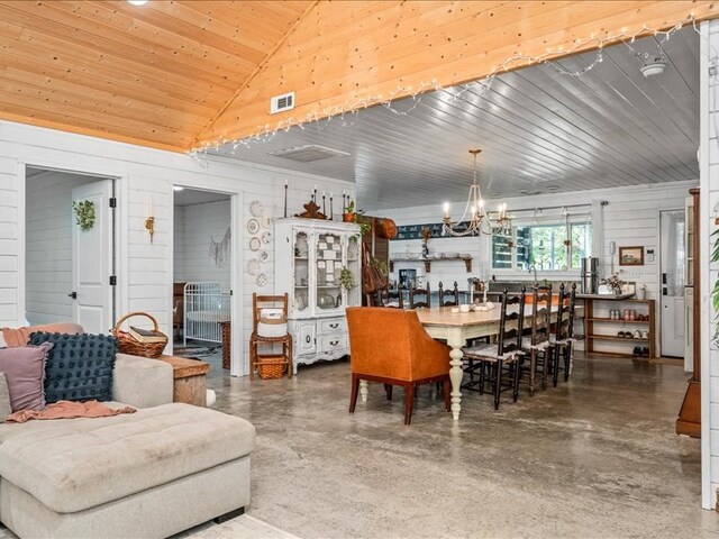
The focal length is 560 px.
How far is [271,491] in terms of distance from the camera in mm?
2961

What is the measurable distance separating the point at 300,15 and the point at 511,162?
3.00 meters

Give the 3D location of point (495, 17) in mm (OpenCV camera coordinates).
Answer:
(852, -1574, 3465)

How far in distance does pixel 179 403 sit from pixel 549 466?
2.18 metres

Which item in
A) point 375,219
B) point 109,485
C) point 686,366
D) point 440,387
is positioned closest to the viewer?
point 109,485

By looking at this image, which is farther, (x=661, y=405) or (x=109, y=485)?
(x=661, y=405)

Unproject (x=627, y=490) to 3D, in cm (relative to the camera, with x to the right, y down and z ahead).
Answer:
(143, 118, 296)

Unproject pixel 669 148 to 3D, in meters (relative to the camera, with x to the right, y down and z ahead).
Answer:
(3.21, -1.25, 5.75)

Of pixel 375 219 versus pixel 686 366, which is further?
pixel 375 219

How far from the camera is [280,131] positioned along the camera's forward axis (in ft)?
16.1

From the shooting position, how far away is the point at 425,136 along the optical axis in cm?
524

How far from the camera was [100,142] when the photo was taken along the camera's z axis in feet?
16.9

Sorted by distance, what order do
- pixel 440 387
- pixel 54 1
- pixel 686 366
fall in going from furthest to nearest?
1. pixel 686 366
2. pixel 440 387
3. pixel 54 1

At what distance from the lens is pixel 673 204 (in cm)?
762

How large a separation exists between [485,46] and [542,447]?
104 inches

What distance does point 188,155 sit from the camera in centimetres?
588

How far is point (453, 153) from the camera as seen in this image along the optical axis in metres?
5.94

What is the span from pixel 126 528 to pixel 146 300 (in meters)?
3.62

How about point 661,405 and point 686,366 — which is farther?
point 686,366

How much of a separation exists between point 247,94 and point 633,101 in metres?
3.23

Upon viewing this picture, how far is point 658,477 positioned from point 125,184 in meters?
4.96

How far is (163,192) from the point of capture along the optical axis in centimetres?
570

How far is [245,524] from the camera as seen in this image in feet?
8.45
